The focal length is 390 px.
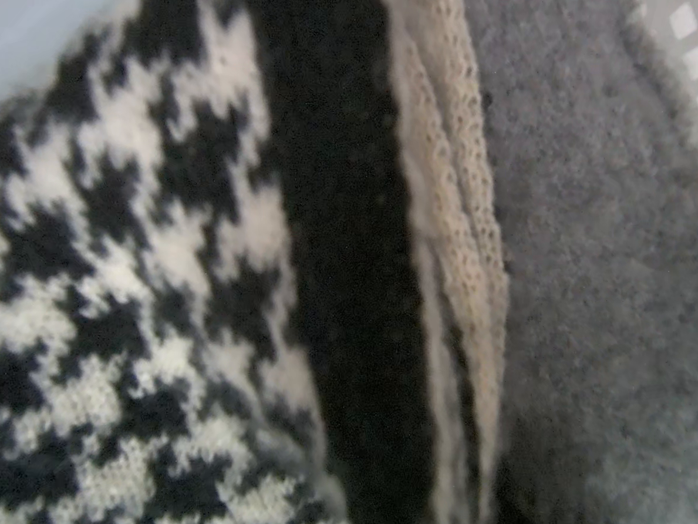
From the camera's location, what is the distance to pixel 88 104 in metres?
0.108

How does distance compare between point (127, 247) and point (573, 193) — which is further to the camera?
point (127, 247)

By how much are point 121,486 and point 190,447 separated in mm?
19

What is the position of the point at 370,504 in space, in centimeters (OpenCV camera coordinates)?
(0.5, 4.2, 7.6)

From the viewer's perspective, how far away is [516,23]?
0.264 ft

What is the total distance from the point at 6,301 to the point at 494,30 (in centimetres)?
13.4

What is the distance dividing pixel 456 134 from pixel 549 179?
2.7cm

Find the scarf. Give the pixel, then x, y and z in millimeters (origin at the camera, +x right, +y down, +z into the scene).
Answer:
[70,293], at (-69, 7, 117)

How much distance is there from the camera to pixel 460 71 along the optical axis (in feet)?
0.263

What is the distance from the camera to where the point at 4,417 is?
0.119 metres

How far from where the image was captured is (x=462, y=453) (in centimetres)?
8.7

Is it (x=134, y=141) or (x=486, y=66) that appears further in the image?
(x=134, y=141)

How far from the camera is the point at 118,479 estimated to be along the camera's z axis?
119 millimetres

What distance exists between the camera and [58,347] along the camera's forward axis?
0.118 m

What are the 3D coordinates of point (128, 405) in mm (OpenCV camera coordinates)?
(-57, 35, 119)

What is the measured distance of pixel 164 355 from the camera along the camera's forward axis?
0.117 metres
